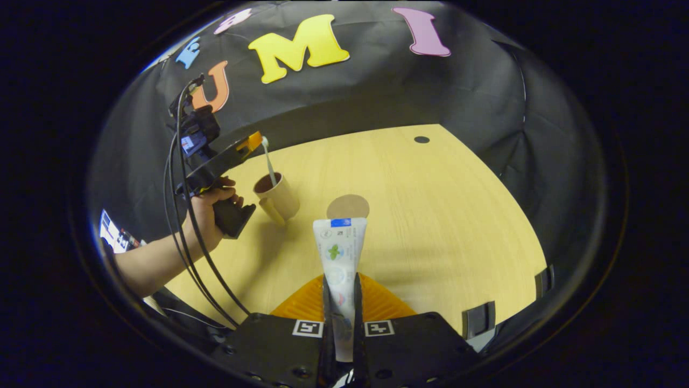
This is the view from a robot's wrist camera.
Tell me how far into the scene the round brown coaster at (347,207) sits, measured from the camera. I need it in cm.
about 36.4 cm

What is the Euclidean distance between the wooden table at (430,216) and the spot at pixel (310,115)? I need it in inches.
about 23.2 in

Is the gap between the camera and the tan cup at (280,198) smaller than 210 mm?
no

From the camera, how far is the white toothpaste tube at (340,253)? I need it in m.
about 0.130 m

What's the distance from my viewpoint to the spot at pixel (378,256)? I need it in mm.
about 268 mm

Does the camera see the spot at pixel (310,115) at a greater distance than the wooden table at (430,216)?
yes

